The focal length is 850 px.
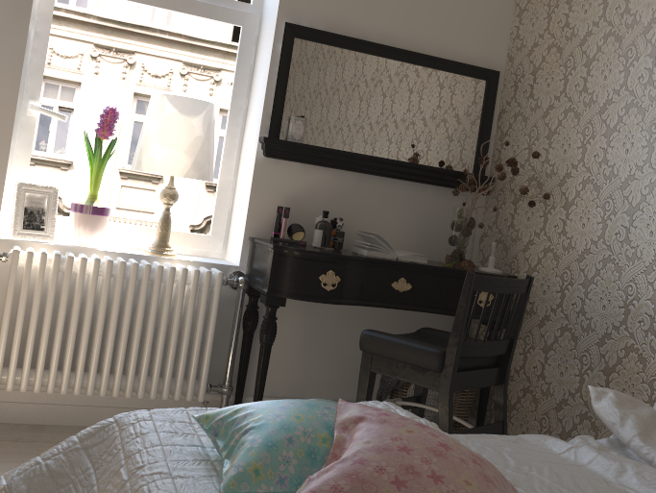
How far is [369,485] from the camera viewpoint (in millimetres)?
1229

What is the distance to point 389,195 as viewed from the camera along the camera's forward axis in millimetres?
3768

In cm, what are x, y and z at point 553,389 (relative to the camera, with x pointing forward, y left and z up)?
(332, -88, -55)

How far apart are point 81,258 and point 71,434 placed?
2.21ft

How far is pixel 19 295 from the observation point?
319 cm

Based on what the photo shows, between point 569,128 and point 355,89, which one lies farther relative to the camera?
point 355,89

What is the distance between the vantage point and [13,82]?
3180mm

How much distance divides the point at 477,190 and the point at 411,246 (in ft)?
1.42

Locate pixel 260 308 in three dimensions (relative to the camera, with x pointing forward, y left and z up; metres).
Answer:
(3.61, 0.28, -0.26)

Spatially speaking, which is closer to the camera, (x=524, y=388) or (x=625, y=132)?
(x=625, y=132)

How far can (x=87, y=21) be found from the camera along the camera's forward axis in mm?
3488

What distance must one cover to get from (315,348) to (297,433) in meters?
2.27

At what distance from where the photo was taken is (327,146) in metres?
3.64

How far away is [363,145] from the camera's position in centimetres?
370

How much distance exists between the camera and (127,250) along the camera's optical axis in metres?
3.52

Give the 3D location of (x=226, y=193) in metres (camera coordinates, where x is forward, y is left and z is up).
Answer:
(3.76, 0.45, 0.24)

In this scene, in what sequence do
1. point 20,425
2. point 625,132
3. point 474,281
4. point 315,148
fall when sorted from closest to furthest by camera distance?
1. point 474,281
2. point 625,132
3. point 20,425
4. point 315,148

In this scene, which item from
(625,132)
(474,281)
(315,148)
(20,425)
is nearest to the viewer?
(474,281)

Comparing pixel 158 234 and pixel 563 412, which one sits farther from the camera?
pixel 158 234

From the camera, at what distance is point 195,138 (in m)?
3.38

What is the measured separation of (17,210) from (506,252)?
2.04 m

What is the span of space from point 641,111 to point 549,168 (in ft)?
1.79

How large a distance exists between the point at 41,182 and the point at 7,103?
42cm
